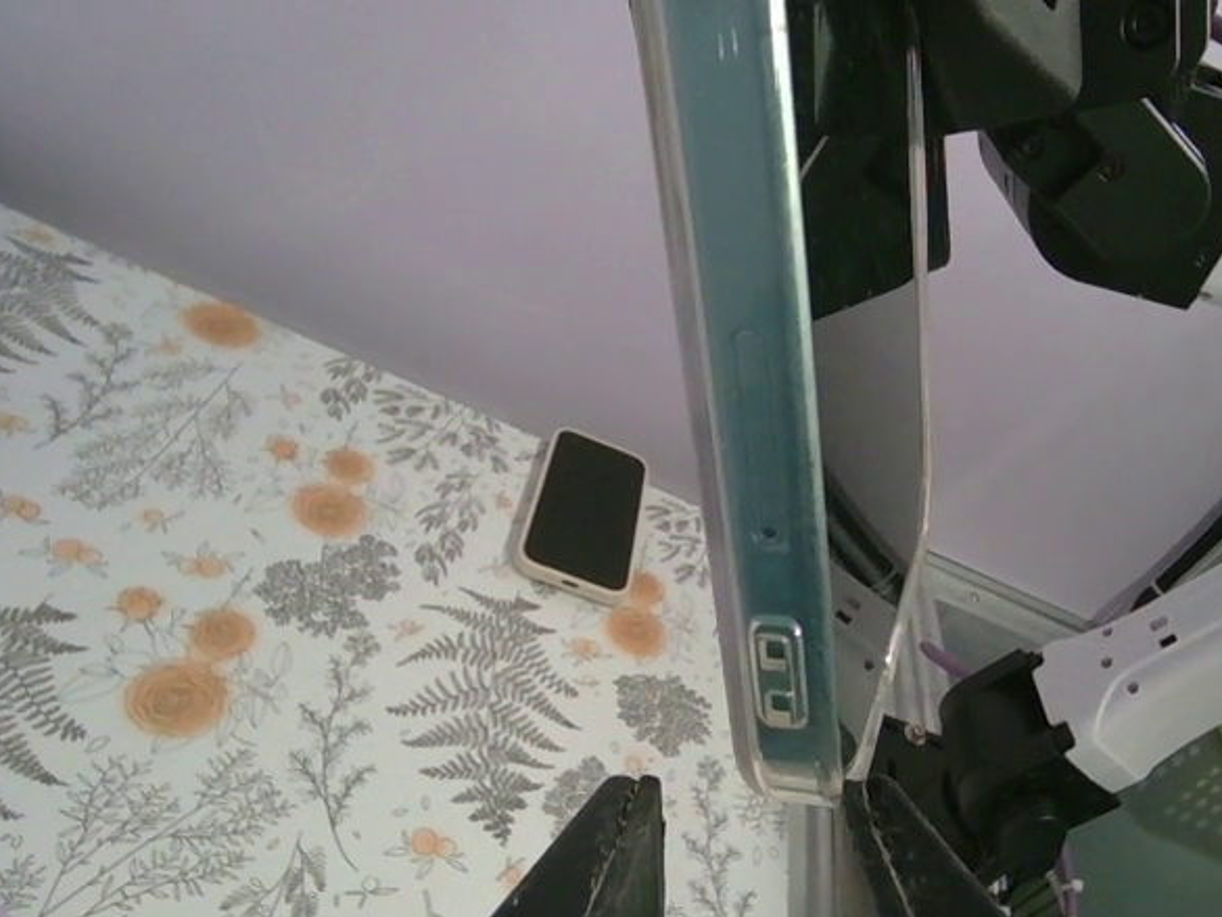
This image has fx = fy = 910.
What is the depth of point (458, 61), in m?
0.575
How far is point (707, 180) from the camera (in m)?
0.073
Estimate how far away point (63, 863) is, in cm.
34.3
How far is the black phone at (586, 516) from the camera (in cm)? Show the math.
Physical size: about 7.8 cm
Edge pixels: (525, 496), (636, 533)
Size in the image = sqrt((636 - 525)^2 + (533 - 496)^2) = 117 px
Distance = focal length * physical size / size in the image = 910 * 7.8 / 117 = 60.7 cm
